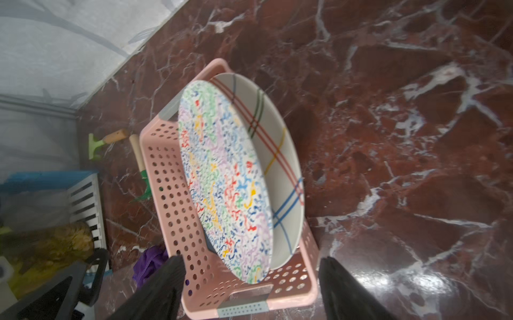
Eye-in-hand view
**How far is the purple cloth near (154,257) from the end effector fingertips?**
Approximately 394mm.

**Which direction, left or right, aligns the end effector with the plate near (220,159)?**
Left.

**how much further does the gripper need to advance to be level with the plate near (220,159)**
Approximately 144mm.

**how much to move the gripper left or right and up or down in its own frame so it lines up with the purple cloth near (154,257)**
Left: 217mm, down: 261mm.

